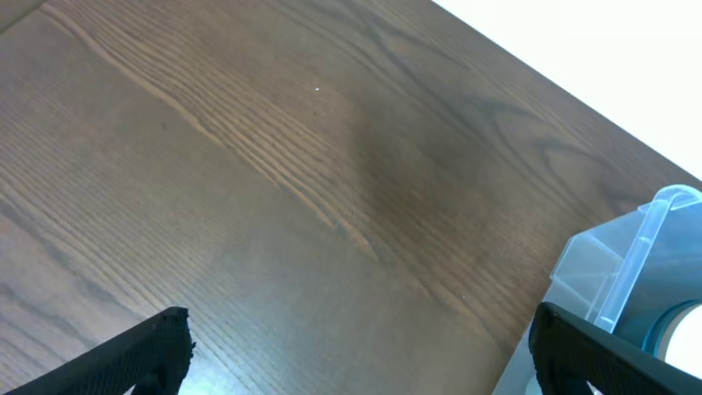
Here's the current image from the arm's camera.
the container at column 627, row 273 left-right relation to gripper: Right
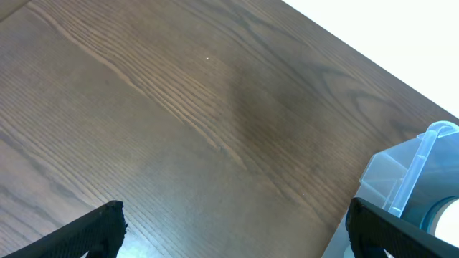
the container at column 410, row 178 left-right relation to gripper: Right
